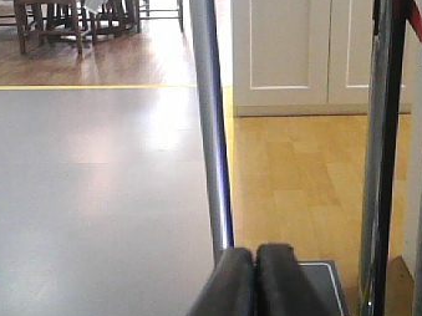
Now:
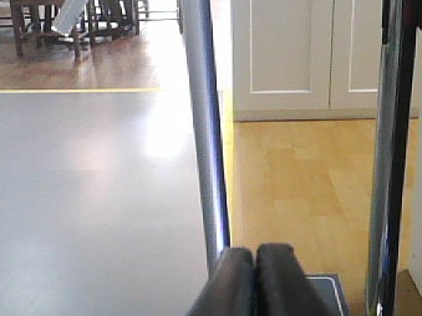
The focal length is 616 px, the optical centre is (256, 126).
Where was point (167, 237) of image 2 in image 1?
[169, 226]
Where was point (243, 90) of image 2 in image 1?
[243, 86]
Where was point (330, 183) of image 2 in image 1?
[327, 175]
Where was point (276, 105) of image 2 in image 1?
[275, 100]
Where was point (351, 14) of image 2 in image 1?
[348, 11]
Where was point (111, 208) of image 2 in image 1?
[114, 199]
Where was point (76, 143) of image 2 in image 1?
[80, 137]
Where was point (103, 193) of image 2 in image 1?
[107, 185]
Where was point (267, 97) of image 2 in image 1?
[266, 93]
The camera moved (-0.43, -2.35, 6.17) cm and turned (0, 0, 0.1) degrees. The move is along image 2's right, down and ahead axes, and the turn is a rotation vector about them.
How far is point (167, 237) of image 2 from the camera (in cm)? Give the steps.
In image 1: (169, 226)
Lens distortion: small
Without the rotation = (169, 226) rotated by (0, 0, -0.1) degrees = (169, 226)
Disparity in y = 226 − 237 = -11 px
Pixels from centre = 226 − 126 = 100 px
Depth = (focal length × move down − pixels from centre × move ahead) ÷ disparity = (616 × (-2.35) − 100 × 6.17) ÷ (-11) = (-1447.6 − 617) ÷ (-11) = -2064.6 ÷ (-11) = 187.7 cm
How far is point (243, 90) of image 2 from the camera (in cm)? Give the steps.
In image 1: (243, 86)
Lens distortion: small
Without the rotation = (243, 86) rotated by (0, 0, -0.1) degrees = (243, 86)
Disparity in y = 86 − 90 = -4 px, too small to triangulate
Estimated depth ≈ 268.3 cm
